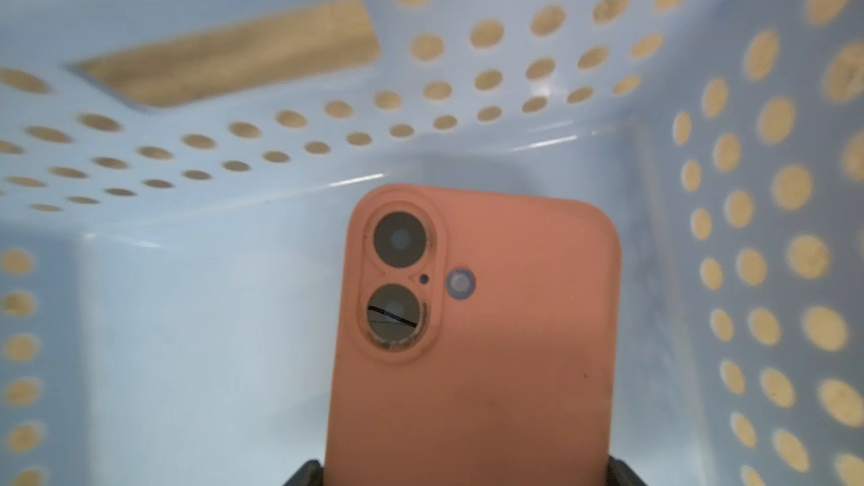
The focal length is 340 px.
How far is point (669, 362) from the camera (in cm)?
12.6
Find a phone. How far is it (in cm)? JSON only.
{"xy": [472, 381], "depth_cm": 7.8}
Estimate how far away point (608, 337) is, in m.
0.079
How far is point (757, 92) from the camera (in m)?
0.081
